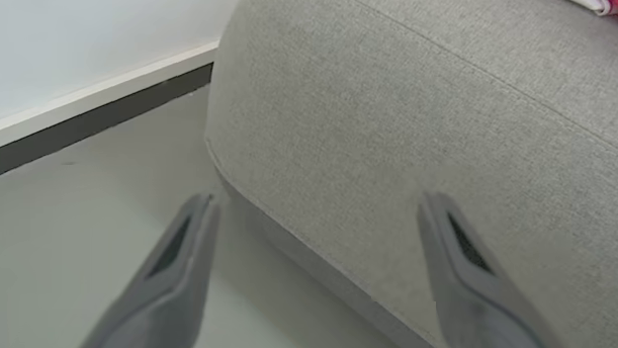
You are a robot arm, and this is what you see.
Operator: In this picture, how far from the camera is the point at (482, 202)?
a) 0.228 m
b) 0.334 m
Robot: b
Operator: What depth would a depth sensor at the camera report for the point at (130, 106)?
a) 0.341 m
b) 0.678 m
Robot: b
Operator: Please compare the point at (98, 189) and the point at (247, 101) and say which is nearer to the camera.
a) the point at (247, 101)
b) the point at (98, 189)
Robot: a
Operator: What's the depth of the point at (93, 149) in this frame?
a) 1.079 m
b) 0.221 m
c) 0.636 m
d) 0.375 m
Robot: c
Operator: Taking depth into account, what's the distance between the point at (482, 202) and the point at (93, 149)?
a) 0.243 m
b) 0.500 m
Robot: b
